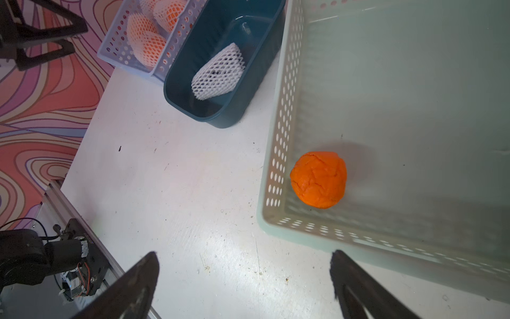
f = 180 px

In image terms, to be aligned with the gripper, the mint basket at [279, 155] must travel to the left.
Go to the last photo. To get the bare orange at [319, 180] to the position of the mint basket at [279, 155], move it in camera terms 39 mm to the left, 27 mm up and 32 mm forward.
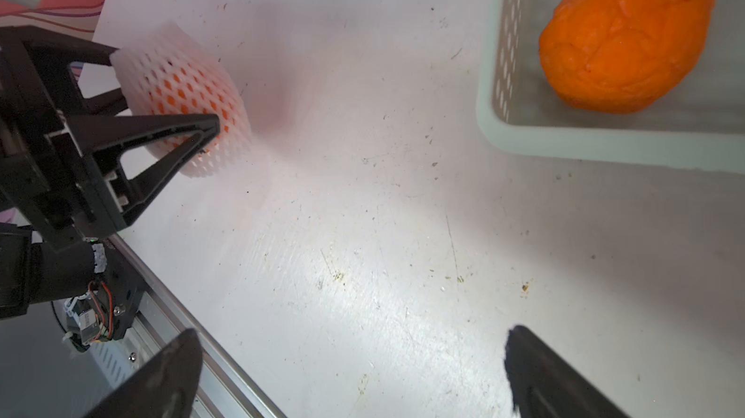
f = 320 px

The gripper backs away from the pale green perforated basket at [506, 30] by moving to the left.
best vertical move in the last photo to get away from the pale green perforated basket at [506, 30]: down
